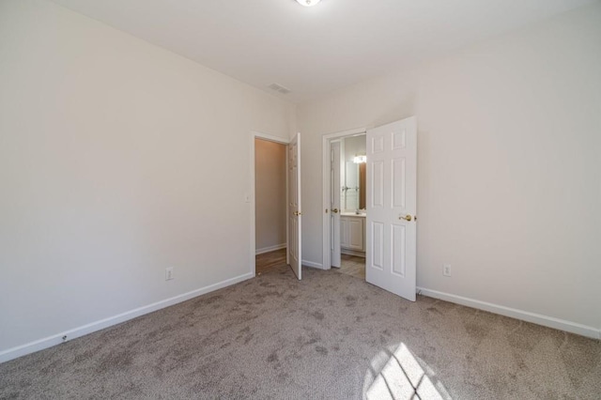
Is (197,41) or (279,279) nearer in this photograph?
(197,41)

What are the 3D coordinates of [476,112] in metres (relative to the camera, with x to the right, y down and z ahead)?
(1.85, -0.92, 2.63)

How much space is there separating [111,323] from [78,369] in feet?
1.99

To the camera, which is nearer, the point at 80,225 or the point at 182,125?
the point at 80,225

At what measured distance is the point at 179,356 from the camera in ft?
6.24

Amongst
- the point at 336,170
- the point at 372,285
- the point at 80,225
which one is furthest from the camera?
the point at 336,170

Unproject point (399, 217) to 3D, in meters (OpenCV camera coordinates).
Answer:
(1.18, 0.21, 2.99)

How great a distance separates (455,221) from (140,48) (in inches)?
150

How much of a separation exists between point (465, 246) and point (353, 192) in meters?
2.91

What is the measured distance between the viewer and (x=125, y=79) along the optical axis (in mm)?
2430

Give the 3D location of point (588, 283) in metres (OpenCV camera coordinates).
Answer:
(2.46, 0.71, 2.14)

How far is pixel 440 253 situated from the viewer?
2906mm

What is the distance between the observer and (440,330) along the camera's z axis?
2.21 metres

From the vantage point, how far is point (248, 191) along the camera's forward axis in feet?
11.9

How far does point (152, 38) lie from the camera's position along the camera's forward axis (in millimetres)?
2518

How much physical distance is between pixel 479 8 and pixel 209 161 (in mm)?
3070

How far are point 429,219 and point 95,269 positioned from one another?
3.49m

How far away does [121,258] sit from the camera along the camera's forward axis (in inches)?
95.6

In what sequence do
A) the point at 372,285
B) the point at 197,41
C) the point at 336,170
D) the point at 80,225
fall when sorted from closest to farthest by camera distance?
the point at 80,225
the point at 197,41
the point at 372,285
the point at 336,170

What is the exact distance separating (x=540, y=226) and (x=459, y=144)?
1.07 m

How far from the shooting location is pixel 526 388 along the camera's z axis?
61.4 inches

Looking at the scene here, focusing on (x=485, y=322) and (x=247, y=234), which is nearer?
(x=485, y=322)

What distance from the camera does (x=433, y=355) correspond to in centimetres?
188
